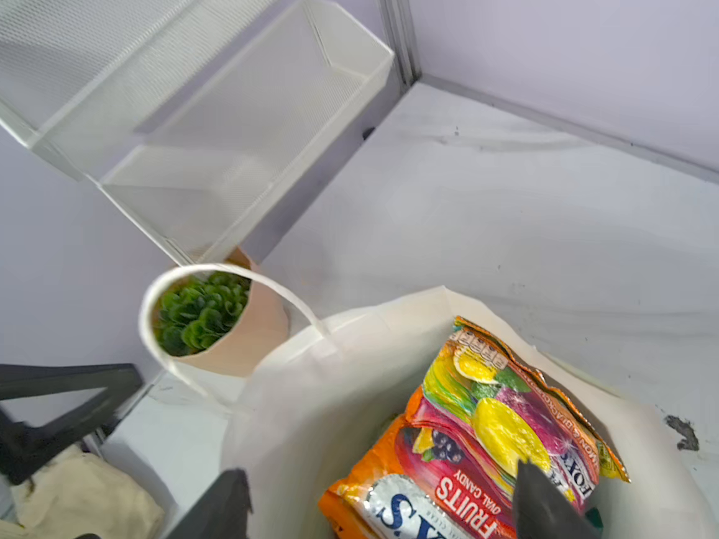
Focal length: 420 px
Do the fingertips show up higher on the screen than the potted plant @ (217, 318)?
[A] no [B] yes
A
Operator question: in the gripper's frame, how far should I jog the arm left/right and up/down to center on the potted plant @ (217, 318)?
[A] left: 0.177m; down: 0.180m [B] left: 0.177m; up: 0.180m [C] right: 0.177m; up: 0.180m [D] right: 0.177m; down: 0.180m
A
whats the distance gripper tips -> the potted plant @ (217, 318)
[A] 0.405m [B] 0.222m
A
